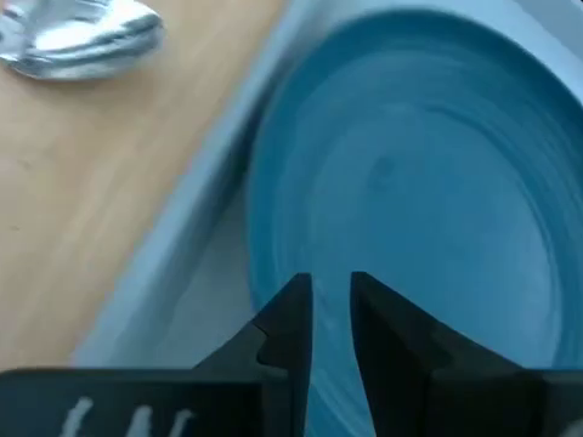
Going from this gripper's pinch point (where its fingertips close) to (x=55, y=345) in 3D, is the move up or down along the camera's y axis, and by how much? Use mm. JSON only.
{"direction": "down", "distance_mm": 21}

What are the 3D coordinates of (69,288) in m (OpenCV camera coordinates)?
(-0.074, 0.023, 0.131)

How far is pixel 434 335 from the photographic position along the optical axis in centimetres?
6.9

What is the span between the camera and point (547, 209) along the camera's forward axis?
0.714 feet

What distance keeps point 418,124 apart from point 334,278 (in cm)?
9.5

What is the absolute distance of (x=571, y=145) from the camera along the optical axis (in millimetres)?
220

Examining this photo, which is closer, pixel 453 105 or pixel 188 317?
pixel 188 317

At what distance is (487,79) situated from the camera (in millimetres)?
214

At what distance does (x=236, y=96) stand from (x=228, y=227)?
6.1 cm

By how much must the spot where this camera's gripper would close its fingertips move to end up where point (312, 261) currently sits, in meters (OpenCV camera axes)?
(-0.001, -0.002, 0.051)

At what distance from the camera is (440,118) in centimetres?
20.8

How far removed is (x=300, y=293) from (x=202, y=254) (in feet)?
0.22

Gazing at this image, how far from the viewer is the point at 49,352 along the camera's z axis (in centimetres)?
12.4

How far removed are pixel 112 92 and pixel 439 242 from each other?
16.0 cm

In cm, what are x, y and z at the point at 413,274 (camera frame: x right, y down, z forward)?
(5.6, 2.6, 18.3)

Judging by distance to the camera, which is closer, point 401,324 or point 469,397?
point 469,397

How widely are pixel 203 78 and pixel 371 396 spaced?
0.473 ft

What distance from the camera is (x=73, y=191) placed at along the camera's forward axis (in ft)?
0.46

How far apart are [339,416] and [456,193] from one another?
12.4cm

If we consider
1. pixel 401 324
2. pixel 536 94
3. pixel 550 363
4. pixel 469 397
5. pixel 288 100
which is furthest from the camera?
pixel 536 94

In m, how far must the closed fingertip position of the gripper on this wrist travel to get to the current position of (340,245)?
0.06

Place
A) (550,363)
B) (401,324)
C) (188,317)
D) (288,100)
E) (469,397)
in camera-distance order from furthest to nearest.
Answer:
(550,363) > (288,100) > (188,317) > (401,324) > (469,397)

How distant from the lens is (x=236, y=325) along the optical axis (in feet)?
0.49

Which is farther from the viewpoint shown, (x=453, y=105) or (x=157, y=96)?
(x=453, y=105)

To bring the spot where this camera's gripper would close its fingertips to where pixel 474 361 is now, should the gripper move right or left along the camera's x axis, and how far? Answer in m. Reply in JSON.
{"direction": "right", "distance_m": 0.018}

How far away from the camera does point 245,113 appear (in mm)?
152

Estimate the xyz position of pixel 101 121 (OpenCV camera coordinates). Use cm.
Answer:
(-7.3, -3.7, 15.0)
